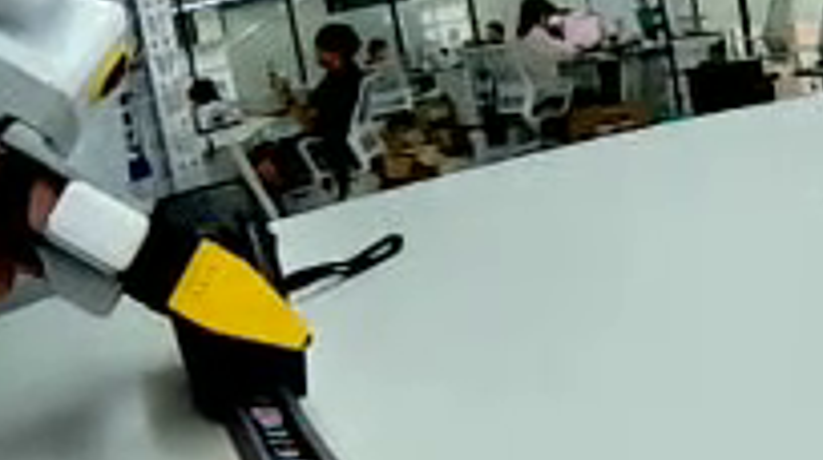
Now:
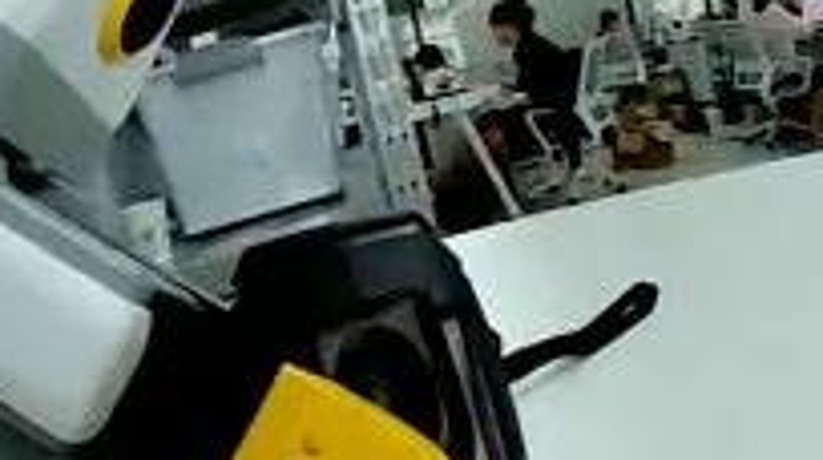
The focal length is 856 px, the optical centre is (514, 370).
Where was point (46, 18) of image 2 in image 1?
[78, 86]
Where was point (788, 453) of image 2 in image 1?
[443, 308]
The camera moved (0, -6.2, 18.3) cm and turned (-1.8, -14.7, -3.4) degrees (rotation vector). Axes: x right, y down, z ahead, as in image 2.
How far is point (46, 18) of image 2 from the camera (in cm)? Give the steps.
Match in image 1: (78, 86)
Lens distortion: too large to triangulate
Estimated depth ≈ 12.4 cm
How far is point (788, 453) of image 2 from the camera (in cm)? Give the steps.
Match in image 1: (443, 308)
Lens distortion: too large to triangulate
Estimated depth ≈ 21.2 cm
